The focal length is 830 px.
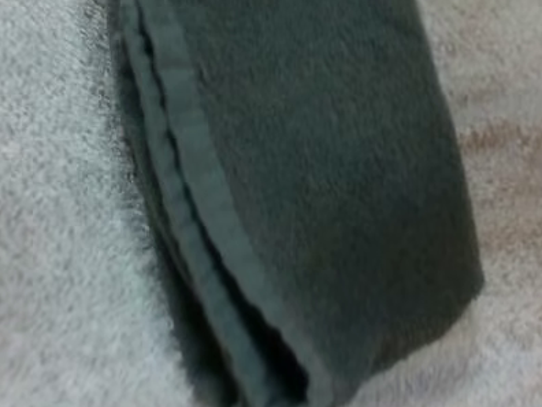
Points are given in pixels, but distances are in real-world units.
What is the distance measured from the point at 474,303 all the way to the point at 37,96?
0.210 m

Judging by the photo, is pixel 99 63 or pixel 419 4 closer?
pixel 99 63

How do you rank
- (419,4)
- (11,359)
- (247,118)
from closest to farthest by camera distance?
(11,359), (247,118), (419,4)

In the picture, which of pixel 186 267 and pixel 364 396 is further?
pixel 364 396

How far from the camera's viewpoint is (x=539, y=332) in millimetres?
397

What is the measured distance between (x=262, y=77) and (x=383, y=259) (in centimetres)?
8.1

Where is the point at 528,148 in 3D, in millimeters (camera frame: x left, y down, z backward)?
(-127, -27, -409)

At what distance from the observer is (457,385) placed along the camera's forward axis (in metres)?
0.356

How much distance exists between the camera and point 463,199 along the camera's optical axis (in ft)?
1.137

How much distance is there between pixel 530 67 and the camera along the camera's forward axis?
0.416 metres

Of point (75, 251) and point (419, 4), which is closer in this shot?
point (75, 251)

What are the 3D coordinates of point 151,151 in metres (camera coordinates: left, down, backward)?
(0.037, -0.016, -0.266)

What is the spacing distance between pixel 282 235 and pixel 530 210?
17.5 cm

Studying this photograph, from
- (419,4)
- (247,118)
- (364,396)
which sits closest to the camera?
(247,118)

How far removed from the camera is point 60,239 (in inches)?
10.00

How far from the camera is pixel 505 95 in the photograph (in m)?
0.401

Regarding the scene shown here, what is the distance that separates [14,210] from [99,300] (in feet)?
0.121

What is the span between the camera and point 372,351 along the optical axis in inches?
11.79

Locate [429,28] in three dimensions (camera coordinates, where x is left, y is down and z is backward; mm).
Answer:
(-70, -77, -372)

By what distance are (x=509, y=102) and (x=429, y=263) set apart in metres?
0.118

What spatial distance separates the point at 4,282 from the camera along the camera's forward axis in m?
0.242

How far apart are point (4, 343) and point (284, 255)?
0.300 feet

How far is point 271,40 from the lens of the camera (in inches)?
11.45
